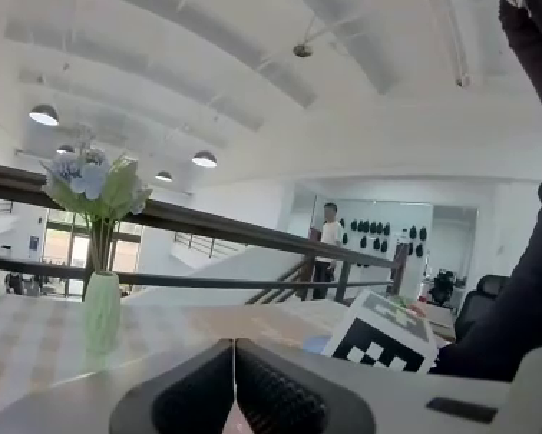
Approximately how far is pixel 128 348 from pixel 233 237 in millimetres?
516

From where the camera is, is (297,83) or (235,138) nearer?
(297,83)

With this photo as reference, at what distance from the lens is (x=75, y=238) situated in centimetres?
567.7

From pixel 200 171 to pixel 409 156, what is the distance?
6183mm

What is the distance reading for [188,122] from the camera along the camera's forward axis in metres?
5.14

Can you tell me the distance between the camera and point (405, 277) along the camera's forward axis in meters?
4.14

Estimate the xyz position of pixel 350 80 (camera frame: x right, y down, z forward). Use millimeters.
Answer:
(1332, -2190, 3236)

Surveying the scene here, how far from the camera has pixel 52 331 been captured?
0.22 meters

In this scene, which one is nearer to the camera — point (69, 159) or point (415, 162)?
point (69, 159)

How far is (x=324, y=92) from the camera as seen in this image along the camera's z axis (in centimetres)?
372.9

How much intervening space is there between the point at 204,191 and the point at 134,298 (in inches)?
211.01

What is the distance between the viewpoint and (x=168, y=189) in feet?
22.01

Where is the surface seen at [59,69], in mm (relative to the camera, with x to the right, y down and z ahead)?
(-4012, -3145, 2664)

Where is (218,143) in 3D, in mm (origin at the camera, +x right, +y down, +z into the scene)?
(-1458, -2136, 6023)

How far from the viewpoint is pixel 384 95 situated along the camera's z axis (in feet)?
10.35

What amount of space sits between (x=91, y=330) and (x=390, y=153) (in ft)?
11.66

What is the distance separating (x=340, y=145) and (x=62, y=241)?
8.60 metres

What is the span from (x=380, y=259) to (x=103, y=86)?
19.078ft

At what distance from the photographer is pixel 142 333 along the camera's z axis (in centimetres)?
33.1

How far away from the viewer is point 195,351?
31.7 centimetres

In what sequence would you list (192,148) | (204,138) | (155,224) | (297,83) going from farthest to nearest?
(192,148)
(204,138)
(297,83)
(155,224)

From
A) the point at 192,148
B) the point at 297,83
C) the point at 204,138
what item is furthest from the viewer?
the point at 192,148

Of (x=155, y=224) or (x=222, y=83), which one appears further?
(x=222, y=83)
